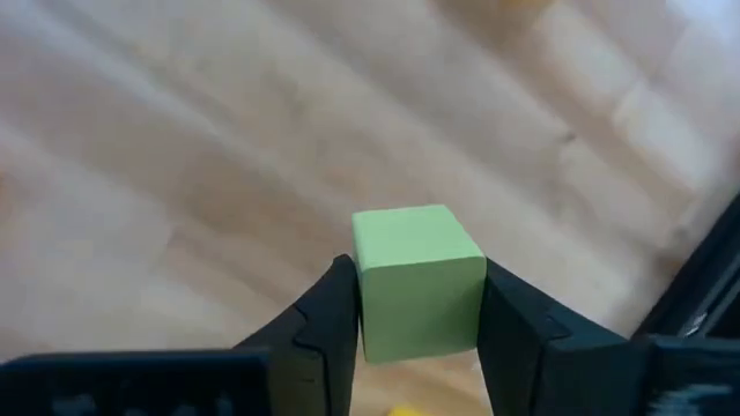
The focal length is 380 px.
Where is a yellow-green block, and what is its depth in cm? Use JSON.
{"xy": [417, 281], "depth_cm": 8.5}
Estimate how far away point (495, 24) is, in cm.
17.3
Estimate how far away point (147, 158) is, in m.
0.152
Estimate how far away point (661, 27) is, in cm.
19.3
